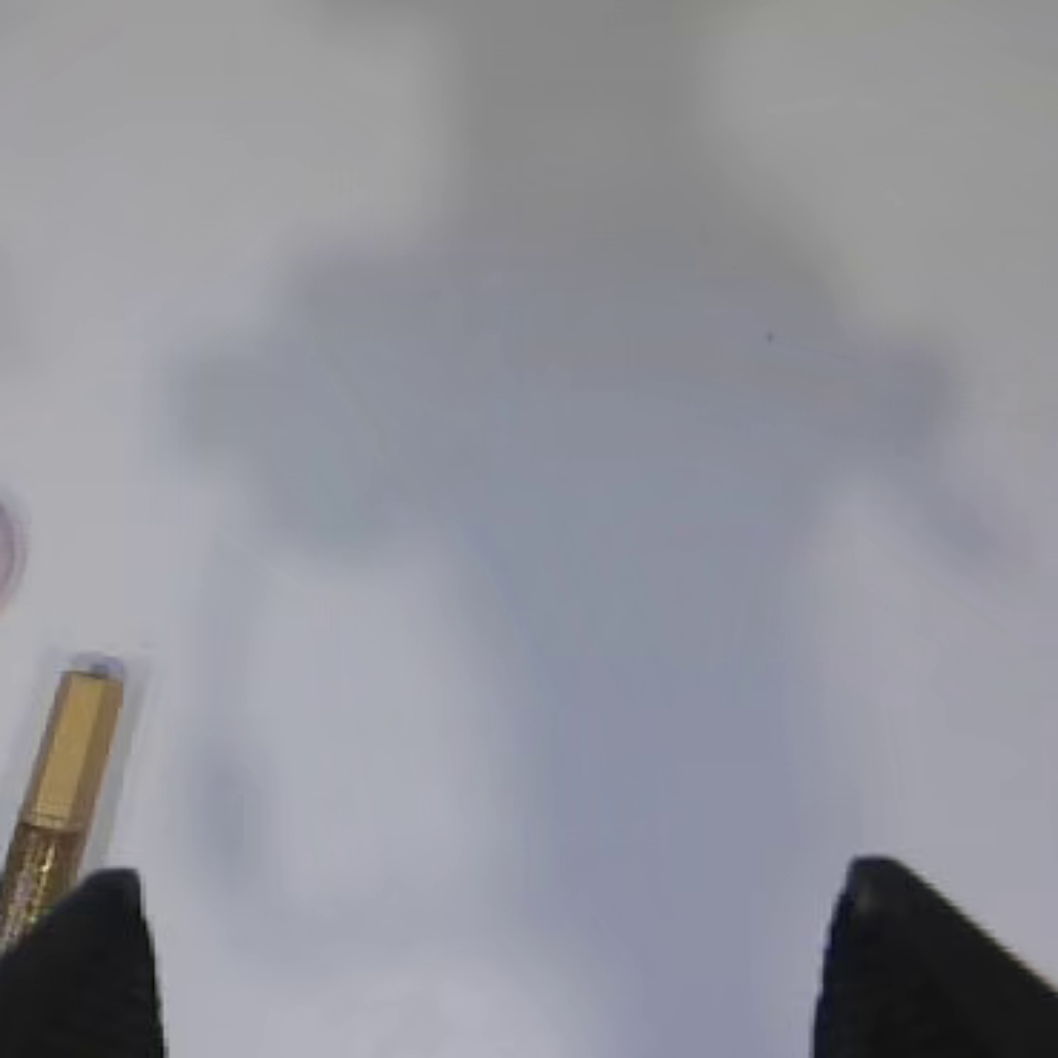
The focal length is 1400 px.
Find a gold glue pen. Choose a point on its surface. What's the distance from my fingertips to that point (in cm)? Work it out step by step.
Where the fingertips would meet: pixel (483, 903), depth ≈ 12.1 cm
Gold glue pen: pixel (47, 847), depth ≈ 29.3 cm
Ahead = object depth − fingertip depth = 29.3 − 12.1 = 17.2 cm
Right of the fingertips ≈ -9.2 cm
Down from the fingertips ≈ 2.4 cm
Total distance = √(ahead² + right² + down²) = √(17.2² + (-9.2)² + 2.4²) = 19.7 cm
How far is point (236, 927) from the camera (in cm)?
30.5
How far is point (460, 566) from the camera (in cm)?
30.7
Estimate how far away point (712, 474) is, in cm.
30.9
